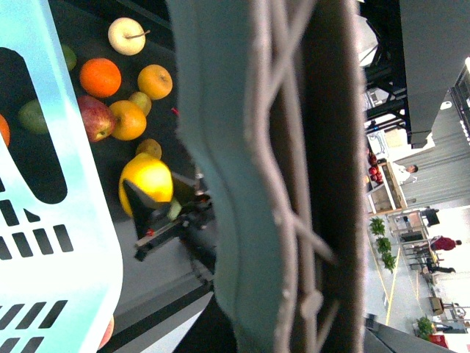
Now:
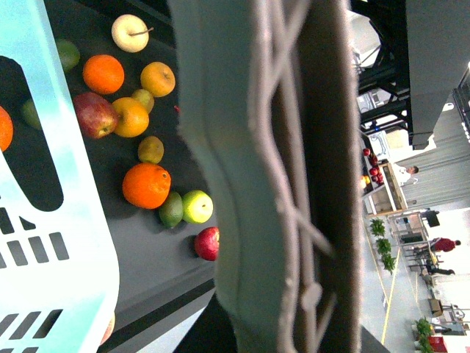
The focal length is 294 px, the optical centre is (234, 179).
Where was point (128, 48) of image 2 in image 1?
[125, 51]
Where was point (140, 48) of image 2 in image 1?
[137, 51]
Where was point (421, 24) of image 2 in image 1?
[416, 25]
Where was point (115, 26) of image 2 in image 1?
[112, 30]
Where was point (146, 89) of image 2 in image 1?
[143, 92]
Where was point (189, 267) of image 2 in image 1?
[189, 269]
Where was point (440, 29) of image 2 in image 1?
[435, 29]
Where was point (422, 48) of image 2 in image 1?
[417, 48]
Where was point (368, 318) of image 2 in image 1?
on the gripper
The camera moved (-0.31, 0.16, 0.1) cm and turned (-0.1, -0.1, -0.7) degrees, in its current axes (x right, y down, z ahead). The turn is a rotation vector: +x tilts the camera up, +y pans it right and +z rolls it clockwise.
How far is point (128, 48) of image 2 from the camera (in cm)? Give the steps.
Same point in image 1: (125, 51)
Lens distortion: small
With the camera's turn undone = (125, 51) rotated by (0.1, 0.1, 0.7) degrees = (127, 49)
Parallax in x = 127 − 128 = -1 px, too small to triangulate
Depth by eye ≈ 65.4 cm
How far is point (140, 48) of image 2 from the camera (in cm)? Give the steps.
Same point in image 1: (137, 51)
Lens distortion: small
With the camera's turn undone = (137, 51) rotated by (0.1, 0.1, 0.7) degrees = (139, 49)
Parallax in x = 139 − 140 = -1 px, too small to triangulate
Depth by eye ≈ 67.1 cm
